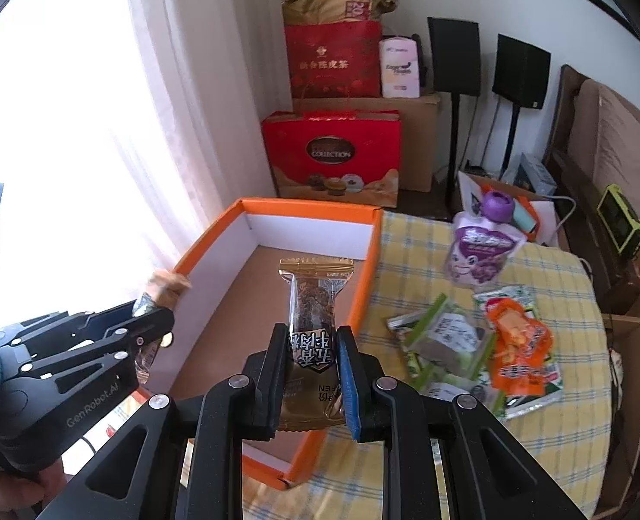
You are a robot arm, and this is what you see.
Query: Does the table stand red gift boxes located at <330, 158> lie farther from the camera than pixel <140, 90>?
A. Yes
B. No
Result: A
Query: If I'm looking through this camera, how far away is the orange box located at <360, 286>?
A. 9 cm
B. 19 cm
Result: B
Query: Which sits in front relative to the camera, the orange packet located at <521, 347> or the purple drink pouch located at <481, 248>?
A. the orange packet
B. the purple drink pouch
Result: A
Query: Seen from the camera, which is farther off, pixel <336, 193> or pixel <479, 394>?
A. pixel <336, 193>
B. pixel <479, 394>
Result: A
Query: For the log: distance between the orange packet located at <521, 347> and the purple drink pouch located at <481, 248>?
A. 11 cm
B. 20 cm
C. 37 cm
D. 6 cm
Result: A
Query: Which one's nearer, pixel <143, 187> or pixel <344, 400>?
A. pixel <143, 187>
B. pixel <344, 400>
Result: B
Query: From the camera, how far is pixel <155, 251>?
A. 82 cm
B. 24 cm
C. 45 cm
D. 13 cm
Result: C
Query: Distance of the orange box located at <360, 286> relative to the table stand red gift boxes located at <330, 158>?
A. 48 cm
B. 196 cm
C. 23 cm
D. 96 cm
Result: A
